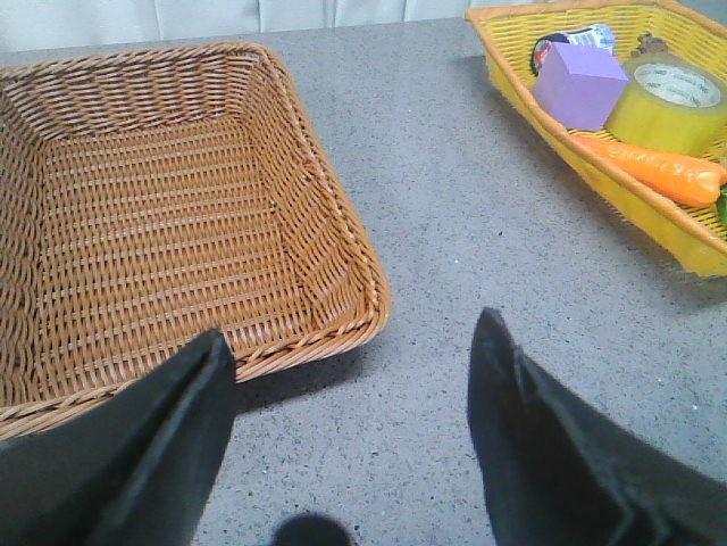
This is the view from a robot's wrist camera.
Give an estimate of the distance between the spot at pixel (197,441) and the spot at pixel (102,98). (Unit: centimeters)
A string stretched from the spot at pixel (197,441) to the spot at pixel (102,98) would measure 47.0 centimeters.
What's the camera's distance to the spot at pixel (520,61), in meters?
The spot at pixel (520,61) appears at a camera distance of 0.630 meters.
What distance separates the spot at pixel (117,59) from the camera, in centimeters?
The depth of the spot at pixel (117,59) is 47.8 centimeters.
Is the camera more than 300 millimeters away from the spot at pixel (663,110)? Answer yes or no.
Yes
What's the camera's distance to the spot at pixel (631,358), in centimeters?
The spot at pixel (631,358) is at a depth of 38.5 centimeters.
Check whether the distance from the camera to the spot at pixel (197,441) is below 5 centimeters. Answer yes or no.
No
